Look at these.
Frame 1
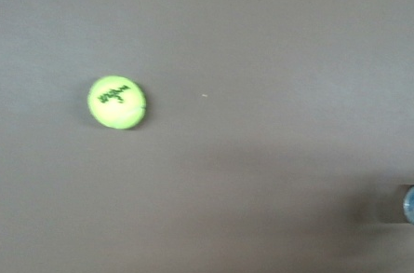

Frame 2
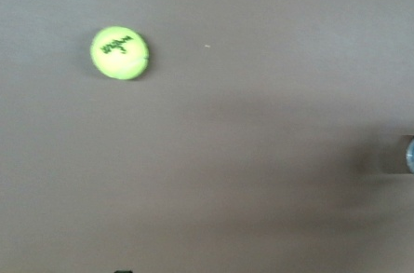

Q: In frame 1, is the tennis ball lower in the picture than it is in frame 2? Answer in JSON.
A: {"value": "yes"}
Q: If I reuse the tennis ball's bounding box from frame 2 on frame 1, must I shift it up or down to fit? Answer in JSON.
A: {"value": "down"}
